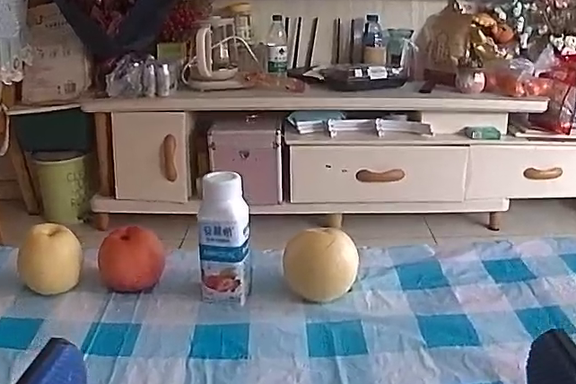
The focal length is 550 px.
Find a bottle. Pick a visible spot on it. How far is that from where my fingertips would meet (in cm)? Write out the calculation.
Where the fingertips would meet: pixel (309, 337), depth ≈ 12.9 cm
Bottle: pixel (224, 240), depth ≈ 54.5 cm
Forward = object depth − fingertip depth = 54.5 − 12.9 = 41.6 cm
Right of the fingertips ≈ -8.1 cm
Down from the fingertips ≈ 1.7 cm
Total distance = √(forward² + right² + down²) = √(41.6² + (-8.1)² + 1.7²) = 42.4 cm
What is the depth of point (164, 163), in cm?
164.7
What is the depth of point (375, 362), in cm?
47.7
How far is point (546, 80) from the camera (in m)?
1.636
